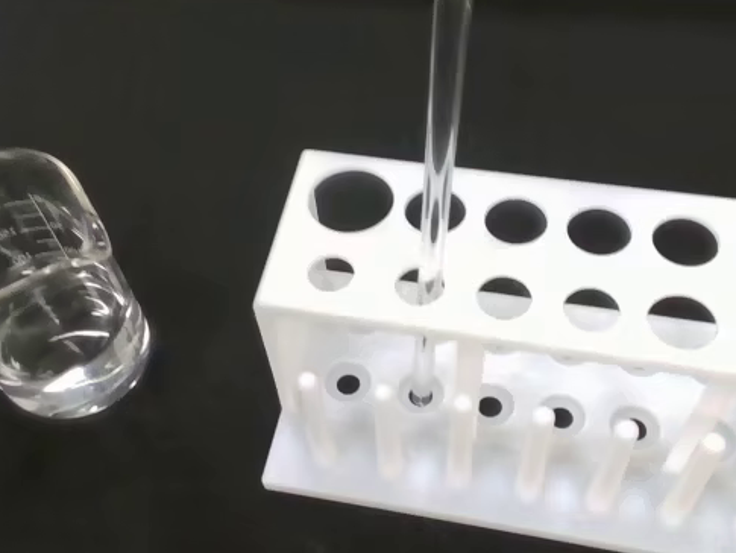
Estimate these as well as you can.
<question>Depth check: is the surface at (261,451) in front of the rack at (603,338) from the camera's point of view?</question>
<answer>nope</answer>
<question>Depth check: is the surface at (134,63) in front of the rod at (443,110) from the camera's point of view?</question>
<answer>nope</answer>
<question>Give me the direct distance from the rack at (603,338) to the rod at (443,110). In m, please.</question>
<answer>0.101 metres</answer>
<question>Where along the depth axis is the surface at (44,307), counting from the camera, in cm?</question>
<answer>33.3 centimetres</answer>
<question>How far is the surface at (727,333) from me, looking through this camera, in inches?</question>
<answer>11.5 inches</answer>
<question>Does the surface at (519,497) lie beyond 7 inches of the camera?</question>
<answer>yep</answer>
